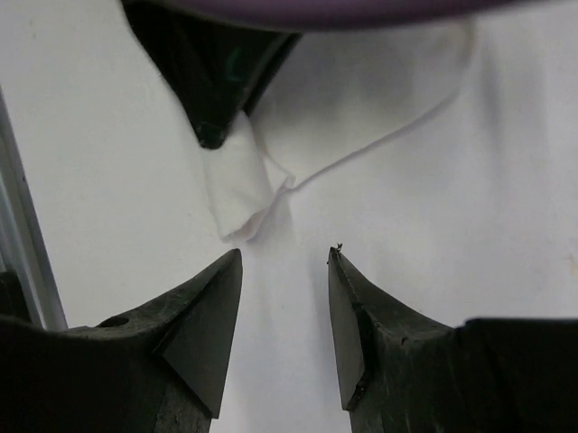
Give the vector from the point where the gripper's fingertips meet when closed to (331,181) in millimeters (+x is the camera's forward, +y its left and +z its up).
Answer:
(66, -27, 38)

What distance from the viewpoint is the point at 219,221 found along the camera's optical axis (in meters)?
0.212

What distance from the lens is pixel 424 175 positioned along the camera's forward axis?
0.208 meters

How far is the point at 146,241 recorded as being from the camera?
0.779ft

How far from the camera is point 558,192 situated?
20.0 cm

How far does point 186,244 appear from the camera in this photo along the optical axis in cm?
23.4

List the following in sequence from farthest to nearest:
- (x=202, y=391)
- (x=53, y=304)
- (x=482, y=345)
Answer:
1. (x=53, y=304)
2. (x=202, y=391)
3. (x=482, y=345)

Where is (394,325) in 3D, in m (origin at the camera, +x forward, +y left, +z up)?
(0.074, -0.020, -0.023)

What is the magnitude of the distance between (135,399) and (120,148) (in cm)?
20.3

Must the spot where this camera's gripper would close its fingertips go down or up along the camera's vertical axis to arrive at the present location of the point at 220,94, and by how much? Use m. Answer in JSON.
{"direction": "up", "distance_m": 0.076}

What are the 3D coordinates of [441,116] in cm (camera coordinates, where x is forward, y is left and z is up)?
(20.1, -8.2, 5.6)

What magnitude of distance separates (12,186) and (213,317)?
0.227 meters

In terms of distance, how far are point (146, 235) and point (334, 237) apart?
0.125 m

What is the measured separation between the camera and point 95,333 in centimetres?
6.3

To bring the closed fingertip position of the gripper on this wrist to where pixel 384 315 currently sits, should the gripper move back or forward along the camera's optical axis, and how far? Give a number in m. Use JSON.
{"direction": "back", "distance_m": 0.068}

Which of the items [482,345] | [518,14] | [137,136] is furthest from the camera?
[137,136]

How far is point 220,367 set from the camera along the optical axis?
112mm

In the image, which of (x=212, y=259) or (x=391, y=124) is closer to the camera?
(x=391, y=124)

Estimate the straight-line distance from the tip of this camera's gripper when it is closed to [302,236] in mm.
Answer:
75

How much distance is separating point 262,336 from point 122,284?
10.4 cm

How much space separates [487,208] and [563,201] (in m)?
0.041

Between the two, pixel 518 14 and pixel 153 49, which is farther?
pixel 518 14

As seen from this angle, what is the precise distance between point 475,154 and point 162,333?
0.195 metres

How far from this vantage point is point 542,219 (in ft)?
0.669

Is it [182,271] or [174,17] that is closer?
[174,17]

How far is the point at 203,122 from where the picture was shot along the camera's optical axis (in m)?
0.185

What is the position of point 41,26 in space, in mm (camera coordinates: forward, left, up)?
(221, 160, 118)
